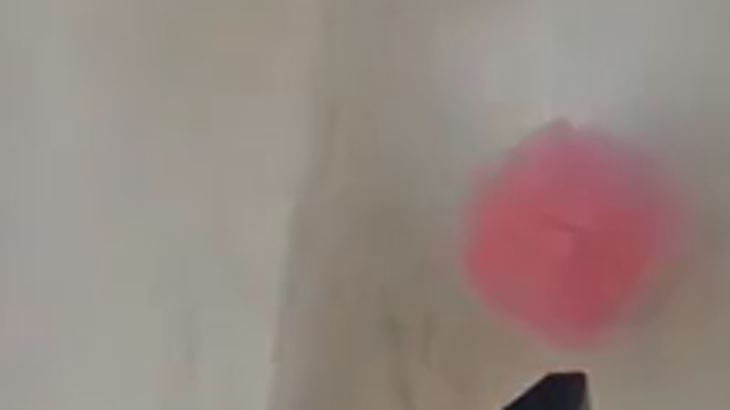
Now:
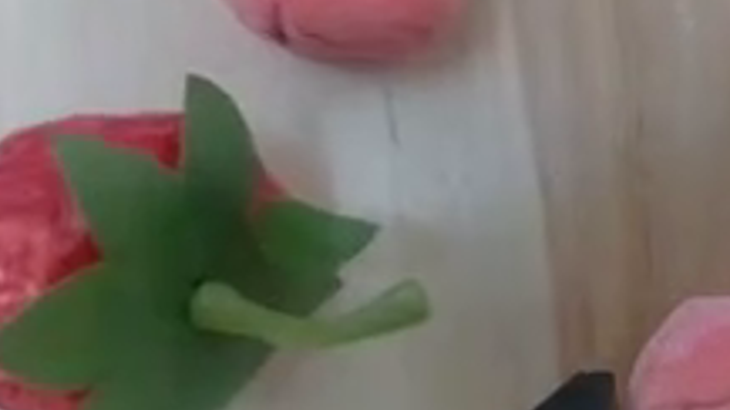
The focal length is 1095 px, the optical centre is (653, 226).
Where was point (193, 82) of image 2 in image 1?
out of view
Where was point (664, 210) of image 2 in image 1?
out of view
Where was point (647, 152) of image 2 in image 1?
out of view
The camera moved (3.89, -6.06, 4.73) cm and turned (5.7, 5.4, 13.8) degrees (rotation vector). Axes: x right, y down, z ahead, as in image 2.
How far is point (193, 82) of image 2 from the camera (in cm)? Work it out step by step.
Match in image 1: out of view, so can't triangulate
Depth by eye ~ 10.4 cm
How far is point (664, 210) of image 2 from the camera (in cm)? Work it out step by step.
Match in image 1: out of view, so can't triangulate
Depth by eye ~ 12.4 cm
